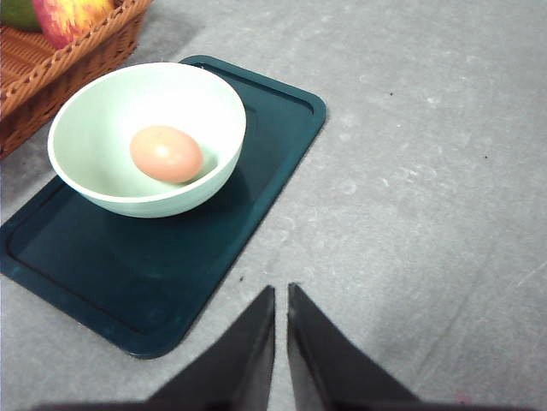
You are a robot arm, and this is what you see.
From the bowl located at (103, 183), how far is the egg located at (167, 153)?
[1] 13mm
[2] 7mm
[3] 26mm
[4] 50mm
4
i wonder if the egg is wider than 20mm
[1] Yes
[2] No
1
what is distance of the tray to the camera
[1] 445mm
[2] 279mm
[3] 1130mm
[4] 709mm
2
